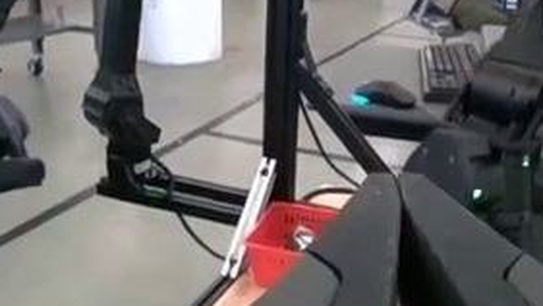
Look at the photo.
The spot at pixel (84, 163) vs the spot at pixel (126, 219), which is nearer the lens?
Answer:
spot at pixel (126, 219)
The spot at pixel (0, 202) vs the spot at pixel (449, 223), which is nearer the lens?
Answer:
spot at pixel (449, 223)
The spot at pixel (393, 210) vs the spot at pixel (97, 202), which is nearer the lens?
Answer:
spot at pixel (393, 210)
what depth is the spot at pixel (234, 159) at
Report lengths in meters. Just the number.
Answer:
3.19
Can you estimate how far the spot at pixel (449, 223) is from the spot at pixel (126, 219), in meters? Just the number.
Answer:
2.60
